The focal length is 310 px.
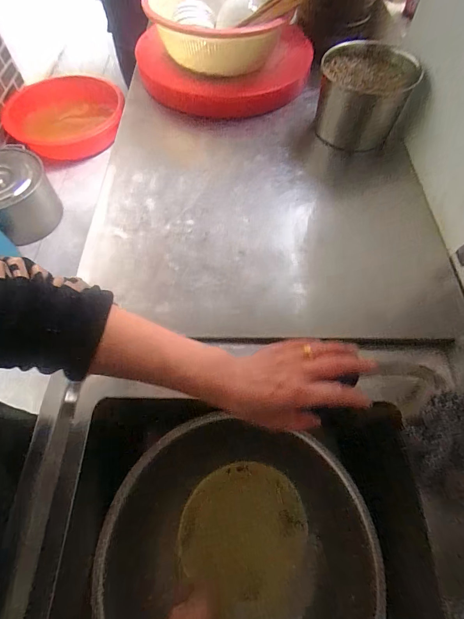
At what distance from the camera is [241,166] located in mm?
593

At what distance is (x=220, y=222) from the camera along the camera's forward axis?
532 mm

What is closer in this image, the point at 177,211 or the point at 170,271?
the point at 170,271

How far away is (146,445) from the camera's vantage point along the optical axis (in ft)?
1.560

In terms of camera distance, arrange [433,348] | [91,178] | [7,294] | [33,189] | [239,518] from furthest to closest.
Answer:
[91,178] → [33,189] → [239,518] → [433,348] → [7,294]

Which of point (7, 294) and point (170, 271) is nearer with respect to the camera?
point (7, 294)

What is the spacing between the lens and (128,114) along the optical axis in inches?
26.66

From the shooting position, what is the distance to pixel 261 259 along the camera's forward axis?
1.616 feet

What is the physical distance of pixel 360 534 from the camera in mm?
455

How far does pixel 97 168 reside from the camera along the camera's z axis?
1660 mm

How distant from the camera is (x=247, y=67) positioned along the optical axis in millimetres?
629

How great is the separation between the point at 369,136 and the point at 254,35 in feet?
0.928

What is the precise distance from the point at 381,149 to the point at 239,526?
0.726 m

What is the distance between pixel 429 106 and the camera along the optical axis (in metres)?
0.549

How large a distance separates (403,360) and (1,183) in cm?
169.9

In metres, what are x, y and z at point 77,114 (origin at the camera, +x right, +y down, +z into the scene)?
(-0.944, -1.191, 1.867)

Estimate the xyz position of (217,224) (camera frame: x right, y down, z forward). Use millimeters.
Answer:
(-25, -147, 529)

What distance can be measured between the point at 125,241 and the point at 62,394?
25.4 cm

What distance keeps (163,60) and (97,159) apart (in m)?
1.178

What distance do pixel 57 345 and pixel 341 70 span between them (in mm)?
649

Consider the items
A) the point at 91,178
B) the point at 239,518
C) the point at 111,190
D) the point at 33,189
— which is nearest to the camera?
the point at 239,518

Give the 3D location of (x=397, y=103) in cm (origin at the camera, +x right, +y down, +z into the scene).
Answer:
(30.0, -37.4, 55.5)

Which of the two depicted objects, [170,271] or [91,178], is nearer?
[170,271]
